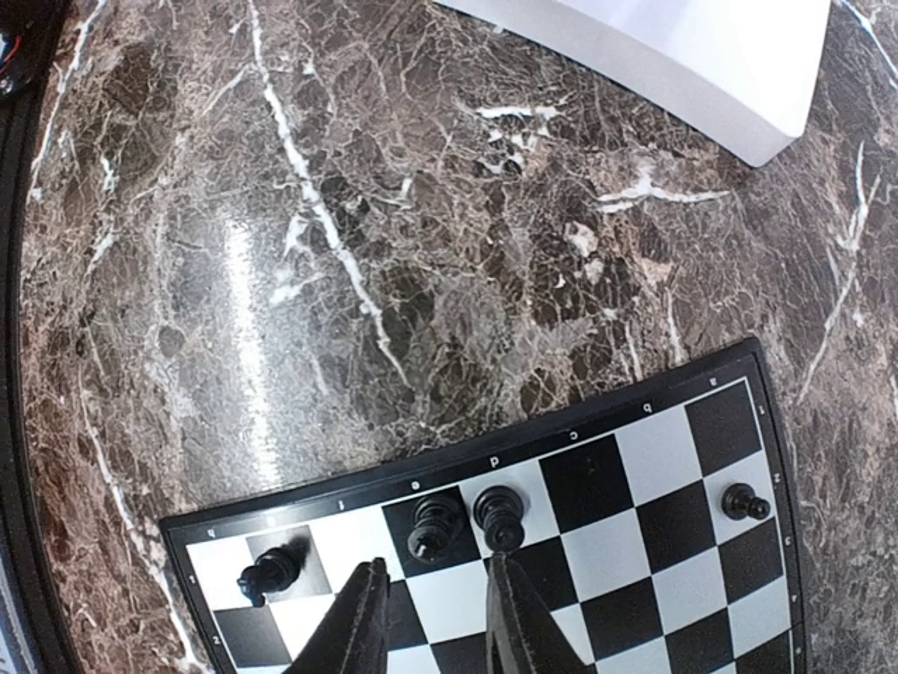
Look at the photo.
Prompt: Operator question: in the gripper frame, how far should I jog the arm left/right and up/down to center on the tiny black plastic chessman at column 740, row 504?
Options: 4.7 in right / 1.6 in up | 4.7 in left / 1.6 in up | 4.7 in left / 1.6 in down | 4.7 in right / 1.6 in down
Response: 4.7 in right / 1.6 in down

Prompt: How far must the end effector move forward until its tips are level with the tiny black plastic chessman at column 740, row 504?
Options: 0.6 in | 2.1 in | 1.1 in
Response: 2.1 in

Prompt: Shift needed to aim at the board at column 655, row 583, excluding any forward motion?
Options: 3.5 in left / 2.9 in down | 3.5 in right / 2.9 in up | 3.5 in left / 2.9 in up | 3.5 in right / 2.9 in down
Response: 3.5 in right / 2.9 in down

